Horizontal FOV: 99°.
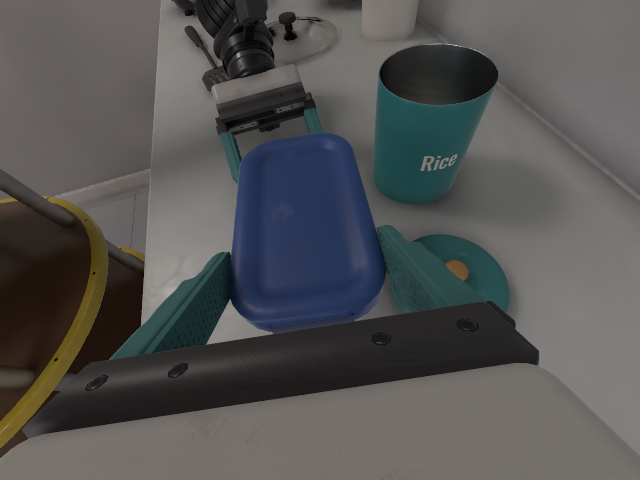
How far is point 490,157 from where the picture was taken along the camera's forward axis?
1.217 feet

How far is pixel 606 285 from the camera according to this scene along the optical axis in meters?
0.269

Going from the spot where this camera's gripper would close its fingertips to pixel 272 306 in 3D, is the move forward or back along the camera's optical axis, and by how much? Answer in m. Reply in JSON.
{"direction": "back", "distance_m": 0.029}

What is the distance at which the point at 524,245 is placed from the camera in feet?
0.985

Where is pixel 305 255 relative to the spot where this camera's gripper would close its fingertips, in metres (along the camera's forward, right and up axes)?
(-0.007, 0.000, 0.000)

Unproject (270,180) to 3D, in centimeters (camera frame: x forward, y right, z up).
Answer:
(22.3, -4.0, 4.8)

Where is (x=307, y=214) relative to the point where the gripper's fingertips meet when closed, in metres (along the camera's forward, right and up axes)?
(0.012, 0.001, 0.029)

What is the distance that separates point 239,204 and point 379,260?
4.40 inches

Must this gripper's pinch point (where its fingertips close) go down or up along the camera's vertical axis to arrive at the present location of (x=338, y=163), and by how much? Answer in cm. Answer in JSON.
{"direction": "up", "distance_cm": 7.3}

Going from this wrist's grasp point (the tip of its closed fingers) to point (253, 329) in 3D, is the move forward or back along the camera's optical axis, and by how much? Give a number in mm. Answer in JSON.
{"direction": "forward", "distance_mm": 100}

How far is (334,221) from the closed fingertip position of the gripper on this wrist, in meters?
0.031

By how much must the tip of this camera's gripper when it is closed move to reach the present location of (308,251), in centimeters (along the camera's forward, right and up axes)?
(-0.6, 0.2, 0.3)

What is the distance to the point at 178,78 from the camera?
577mm

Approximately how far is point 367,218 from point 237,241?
8.9cm

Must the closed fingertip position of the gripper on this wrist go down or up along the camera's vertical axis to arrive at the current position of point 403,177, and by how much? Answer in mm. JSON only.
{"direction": "up", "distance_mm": 81}

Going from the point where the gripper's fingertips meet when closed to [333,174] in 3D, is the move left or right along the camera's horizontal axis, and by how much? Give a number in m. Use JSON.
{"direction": "right", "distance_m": 0.020}

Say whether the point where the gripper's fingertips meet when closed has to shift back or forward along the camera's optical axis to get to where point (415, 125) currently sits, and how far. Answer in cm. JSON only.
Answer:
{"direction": "forward", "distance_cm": 6.6}

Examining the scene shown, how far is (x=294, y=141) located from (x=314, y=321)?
161 millimetres

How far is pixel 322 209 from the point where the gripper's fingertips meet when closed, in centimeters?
3.7

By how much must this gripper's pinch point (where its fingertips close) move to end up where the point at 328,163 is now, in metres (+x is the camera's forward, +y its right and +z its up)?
(0.041, 0.017, 0.074)
